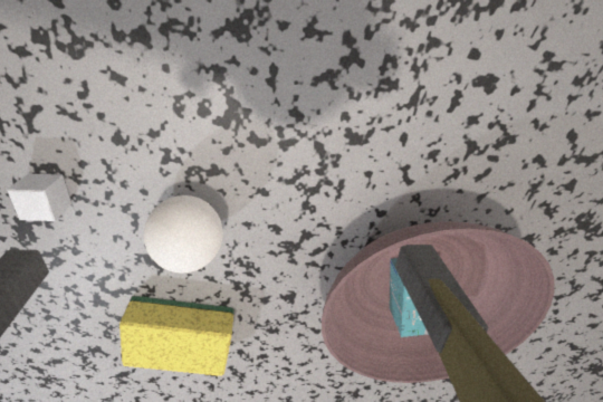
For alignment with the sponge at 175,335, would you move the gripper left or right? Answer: I'm going with left.
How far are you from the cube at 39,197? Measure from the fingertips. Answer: The gap is 21.0 cm.
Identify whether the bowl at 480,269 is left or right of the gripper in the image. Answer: Looks like right.
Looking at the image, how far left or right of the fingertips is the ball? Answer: About 4.1 cm left, I think.
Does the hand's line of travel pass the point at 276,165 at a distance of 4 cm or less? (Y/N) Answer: N
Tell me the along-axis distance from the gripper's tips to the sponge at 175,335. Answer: 12.7 cm from the fingertips.
